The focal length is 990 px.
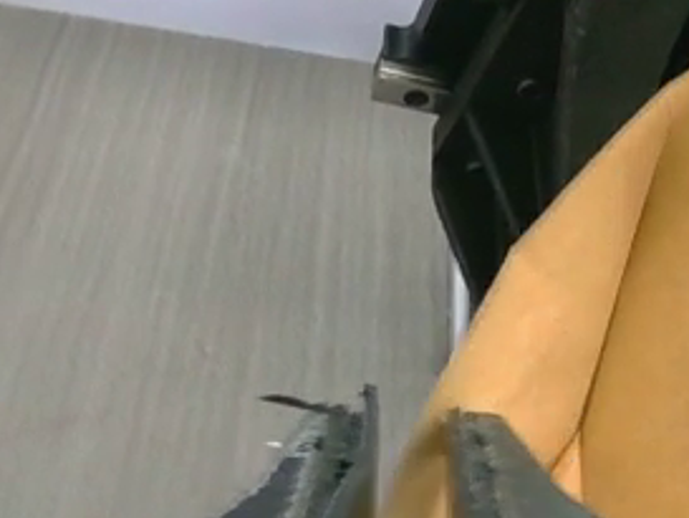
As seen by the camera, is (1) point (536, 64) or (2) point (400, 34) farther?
(2) point (400, 34)

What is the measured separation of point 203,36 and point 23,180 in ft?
0.648

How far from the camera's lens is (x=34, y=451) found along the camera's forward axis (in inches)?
20.92

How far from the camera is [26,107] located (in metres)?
0.706

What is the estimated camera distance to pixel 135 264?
24.56 inches

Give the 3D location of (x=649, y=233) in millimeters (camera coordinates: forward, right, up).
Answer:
(162, 51, 4)

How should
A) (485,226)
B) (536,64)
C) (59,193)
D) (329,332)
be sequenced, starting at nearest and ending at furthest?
(536,64)
(485,226)
(329,332)
(59,193)

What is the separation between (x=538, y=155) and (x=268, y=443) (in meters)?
0.377

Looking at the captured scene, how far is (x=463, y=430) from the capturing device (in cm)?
12.5

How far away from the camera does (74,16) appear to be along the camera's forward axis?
77.9 cm

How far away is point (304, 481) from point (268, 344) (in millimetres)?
489

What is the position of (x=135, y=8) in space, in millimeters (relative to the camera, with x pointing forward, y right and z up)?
(790, -160, 192)

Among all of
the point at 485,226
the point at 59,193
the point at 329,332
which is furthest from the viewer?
the point at 59,193

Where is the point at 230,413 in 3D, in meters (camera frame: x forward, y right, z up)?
(0.560, -0.063, -0.087)

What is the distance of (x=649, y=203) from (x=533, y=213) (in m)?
0.042

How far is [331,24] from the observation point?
792mm

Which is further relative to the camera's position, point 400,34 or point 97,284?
point 97,284

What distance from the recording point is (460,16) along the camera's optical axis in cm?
21.6

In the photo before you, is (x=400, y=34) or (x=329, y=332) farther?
(x=329, y=332)

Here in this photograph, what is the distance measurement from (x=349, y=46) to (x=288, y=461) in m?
0.707

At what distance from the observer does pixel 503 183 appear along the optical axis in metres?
0.205

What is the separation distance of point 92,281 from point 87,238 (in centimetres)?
3.6

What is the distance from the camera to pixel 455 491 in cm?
10.5
